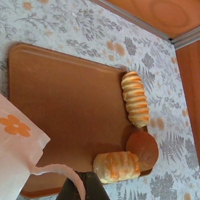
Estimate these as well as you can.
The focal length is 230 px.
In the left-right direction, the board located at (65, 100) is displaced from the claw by 29 mm to the left.
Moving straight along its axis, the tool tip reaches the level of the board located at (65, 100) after 341 mm.
